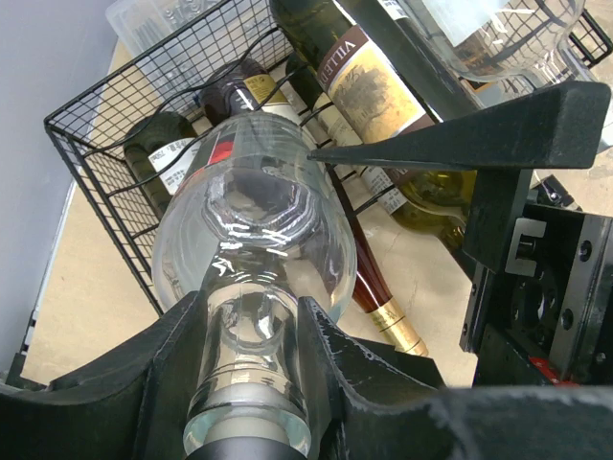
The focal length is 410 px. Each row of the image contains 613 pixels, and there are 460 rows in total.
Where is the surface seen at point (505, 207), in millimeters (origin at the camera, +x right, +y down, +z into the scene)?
(74, -8, 161)

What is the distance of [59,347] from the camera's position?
1.424 feet

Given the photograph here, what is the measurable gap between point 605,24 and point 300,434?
0.539 metres

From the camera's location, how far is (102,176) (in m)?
0.382

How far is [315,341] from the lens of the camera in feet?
0.316

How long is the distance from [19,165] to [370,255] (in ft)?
1.209

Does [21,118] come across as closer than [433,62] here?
No

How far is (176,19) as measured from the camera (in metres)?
0.429

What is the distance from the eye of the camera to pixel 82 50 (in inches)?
17.72

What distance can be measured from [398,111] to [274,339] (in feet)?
0.635

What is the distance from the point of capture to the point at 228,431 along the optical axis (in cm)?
9.1

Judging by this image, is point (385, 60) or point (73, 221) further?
point (73, 221)

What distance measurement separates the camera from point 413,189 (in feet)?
0.948

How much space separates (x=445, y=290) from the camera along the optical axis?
434mm

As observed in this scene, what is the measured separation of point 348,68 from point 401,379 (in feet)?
0.793

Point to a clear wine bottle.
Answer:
(256, 219)

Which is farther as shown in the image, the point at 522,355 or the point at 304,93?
the point at 304,93

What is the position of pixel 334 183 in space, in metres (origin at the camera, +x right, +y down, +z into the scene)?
(0.026, -0.044, 0.393)
